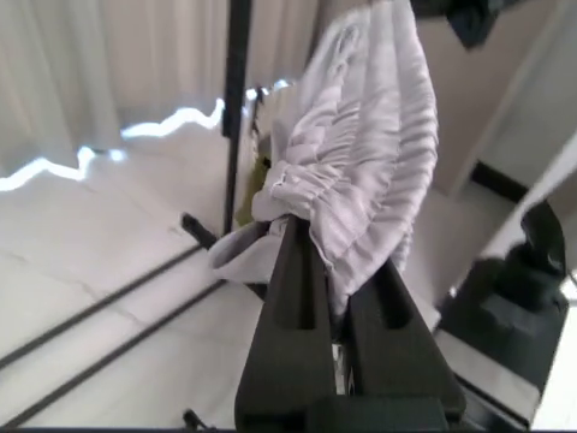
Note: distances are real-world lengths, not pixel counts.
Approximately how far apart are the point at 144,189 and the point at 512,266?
1164 mm

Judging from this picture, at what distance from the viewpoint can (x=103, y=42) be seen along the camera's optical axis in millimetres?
1203

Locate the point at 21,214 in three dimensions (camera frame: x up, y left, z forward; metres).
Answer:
(0.005, 0.830, 1.205)

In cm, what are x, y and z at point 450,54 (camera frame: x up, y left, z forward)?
(59.2, -59.3, 141.3)

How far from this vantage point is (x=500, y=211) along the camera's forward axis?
1606 mm

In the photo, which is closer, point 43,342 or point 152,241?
point 43,342

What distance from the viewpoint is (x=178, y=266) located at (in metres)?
1.158

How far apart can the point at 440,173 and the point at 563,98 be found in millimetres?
486

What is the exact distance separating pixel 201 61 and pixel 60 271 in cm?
95.8

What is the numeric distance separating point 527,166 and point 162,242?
1.439 meters

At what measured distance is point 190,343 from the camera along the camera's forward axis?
39.46 inches

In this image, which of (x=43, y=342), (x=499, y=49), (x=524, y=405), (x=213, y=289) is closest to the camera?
(x=524, y=405)

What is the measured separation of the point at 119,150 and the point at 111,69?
31.1 cm

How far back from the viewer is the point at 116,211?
50.42 inches

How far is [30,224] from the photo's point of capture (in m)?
1.185

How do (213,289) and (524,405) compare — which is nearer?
(524,405)

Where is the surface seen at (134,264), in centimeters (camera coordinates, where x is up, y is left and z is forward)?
(-14.0, 45.2, 114.3)

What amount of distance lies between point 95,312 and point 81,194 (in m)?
0.478

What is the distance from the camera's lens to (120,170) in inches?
55.89

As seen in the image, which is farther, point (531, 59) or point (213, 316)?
point (531, 59)

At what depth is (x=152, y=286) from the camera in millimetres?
1096

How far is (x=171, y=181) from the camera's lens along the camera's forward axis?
4.684 feet

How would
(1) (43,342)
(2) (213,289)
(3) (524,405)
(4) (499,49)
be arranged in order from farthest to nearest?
(4) (499,49) > (2) (213,289) > (1) (43,342) > (3) (524,405)
